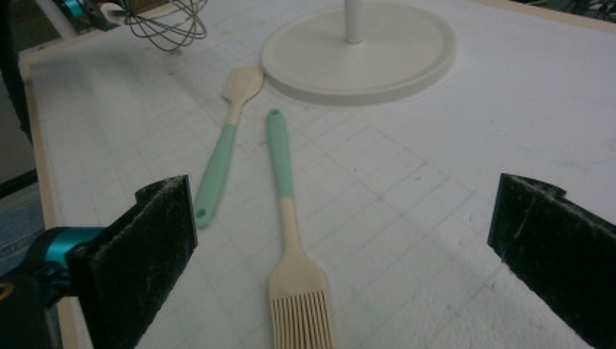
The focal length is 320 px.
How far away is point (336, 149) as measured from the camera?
0.822ft

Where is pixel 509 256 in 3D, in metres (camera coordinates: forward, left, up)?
(0.084, -0.054, -0.022)

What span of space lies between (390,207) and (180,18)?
46.6cm

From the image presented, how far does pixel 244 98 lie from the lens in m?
0.31

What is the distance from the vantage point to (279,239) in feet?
0.66

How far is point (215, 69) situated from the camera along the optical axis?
1.196 feet

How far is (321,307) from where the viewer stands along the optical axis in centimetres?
16.3

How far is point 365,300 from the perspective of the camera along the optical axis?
0.556ft

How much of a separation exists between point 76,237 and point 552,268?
0.346 ft

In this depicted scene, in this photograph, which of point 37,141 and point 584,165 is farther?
point 37,141

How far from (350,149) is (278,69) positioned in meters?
0.13

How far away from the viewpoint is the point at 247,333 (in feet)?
0.54

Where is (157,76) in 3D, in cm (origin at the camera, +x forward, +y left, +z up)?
(37.2, 17.8, 11.5)

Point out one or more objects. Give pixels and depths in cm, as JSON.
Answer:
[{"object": "mint handle", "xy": [281, 166], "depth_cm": 23.7}]

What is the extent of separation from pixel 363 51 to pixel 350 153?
0.458 ft

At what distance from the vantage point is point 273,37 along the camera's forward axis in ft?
1.24

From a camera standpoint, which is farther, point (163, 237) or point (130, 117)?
point (130, 117)

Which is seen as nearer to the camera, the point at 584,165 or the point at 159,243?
the point at 159,243
